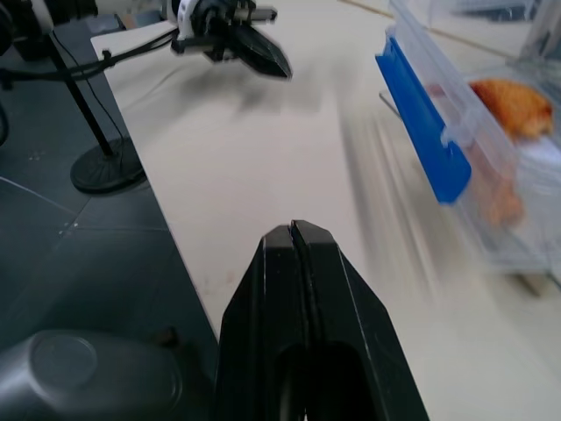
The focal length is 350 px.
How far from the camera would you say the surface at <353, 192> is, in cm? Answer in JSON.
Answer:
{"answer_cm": 25}
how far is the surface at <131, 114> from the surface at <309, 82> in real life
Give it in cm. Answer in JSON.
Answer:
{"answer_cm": 19}
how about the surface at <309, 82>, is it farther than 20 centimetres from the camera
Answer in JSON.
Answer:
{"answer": true}
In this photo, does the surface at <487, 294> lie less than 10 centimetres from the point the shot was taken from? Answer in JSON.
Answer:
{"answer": false}
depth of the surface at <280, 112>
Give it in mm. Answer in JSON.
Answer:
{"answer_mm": 332}
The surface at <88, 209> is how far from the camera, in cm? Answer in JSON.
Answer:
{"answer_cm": 108}
